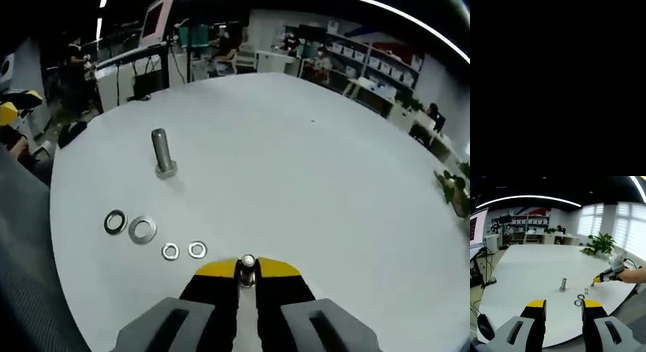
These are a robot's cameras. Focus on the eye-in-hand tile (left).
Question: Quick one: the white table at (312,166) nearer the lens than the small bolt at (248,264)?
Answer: Nope.

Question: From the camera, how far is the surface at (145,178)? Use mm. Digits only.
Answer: 230

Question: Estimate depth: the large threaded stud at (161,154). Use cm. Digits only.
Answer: 21

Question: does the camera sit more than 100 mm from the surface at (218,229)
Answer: Yep.

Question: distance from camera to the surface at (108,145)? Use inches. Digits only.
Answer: 11

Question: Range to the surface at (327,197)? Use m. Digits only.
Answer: 0.22

